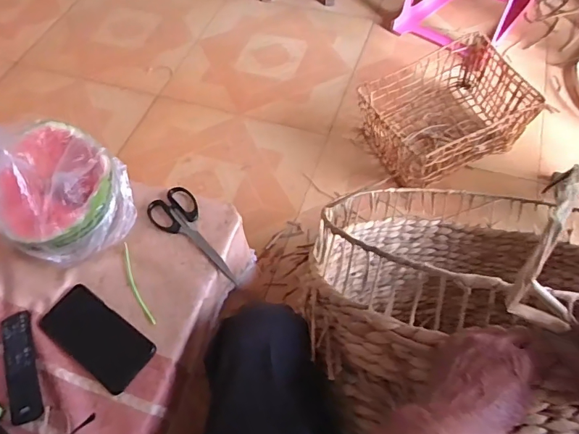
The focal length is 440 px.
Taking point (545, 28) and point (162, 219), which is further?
point (545, 28)

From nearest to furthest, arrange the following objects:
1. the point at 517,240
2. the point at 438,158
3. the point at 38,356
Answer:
the point at 38,356, the point at 517,240, the point at 438,158

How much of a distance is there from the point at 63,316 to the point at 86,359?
2.95 inches

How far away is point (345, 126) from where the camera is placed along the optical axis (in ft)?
4.504

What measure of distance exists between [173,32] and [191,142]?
57.6 centimetres

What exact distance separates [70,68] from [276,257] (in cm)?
105.6

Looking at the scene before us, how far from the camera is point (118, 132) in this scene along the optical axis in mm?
1316

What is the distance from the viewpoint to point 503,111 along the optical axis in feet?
4.118

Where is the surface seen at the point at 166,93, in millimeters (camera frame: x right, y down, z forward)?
(-415, -415, 1468)

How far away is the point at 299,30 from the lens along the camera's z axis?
155.5cm

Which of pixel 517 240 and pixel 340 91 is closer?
pixel 517 240

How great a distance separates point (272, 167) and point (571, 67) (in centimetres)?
103.5

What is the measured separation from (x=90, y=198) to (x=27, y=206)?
80 mm

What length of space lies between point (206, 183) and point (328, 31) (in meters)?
0.757

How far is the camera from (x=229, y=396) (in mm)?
522

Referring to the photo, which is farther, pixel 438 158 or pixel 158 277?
pixel 438 158

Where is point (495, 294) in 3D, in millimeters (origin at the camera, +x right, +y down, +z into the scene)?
(210, 79, 457)

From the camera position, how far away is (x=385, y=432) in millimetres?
388

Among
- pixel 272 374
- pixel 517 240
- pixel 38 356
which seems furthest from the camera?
pixel 517 240

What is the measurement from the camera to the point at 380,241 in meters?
0.928

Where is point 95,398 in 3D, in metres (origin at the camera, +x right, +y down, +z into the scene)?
(-0.246, 0.230, 0.556)

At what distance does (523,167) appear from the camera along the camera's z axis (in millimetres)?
1288

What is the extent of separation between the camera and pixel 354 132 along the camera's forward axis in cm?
135.1
